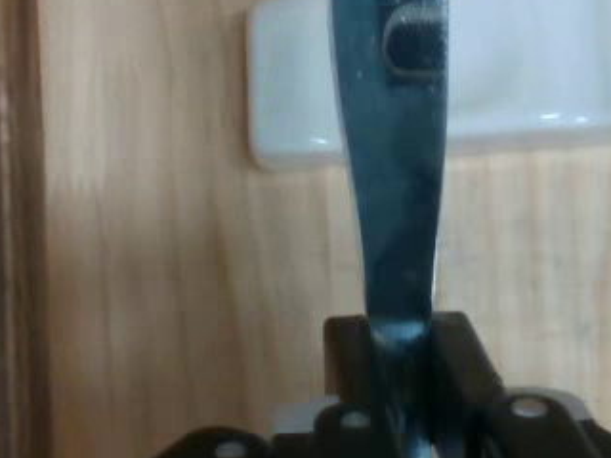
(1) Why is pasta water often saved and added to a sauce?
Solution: Its starch helps thicken and bind the sauce.
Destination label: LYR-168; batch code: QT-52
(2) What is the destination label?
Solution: The destination label is LYR-168.
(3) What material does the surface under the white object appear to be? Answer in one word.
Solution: Wood
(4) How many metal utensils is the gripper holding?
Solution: The gripper is holding one metal utensil.
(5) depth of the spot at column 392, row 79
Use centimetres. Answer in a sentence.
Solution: Seen from the camera, the spot at column 392, row 79 lies at a depth of 17.4 cm.
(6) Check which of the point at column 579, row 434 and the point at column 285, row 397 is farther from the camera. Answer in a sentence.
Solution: From the camera's viewpoint, the farther of the point at column 579, row 434 and the point at column 285, row 397 is the point at column 285, row 397.
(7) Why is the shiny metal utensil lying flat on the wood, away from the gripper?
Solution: It isn't; the gripper is holding it.
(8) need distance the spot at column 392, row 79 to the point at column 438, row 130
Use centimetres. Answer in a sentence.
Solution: A string stretched from the spot at column 392, row 79 to the point at column 438, row 130 would measure 1.1 cm.
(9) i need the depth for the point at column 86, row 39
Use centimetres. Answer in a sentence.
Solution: From where the picture was taken, the point at column 86, row 39 is about 32.2 cm away.
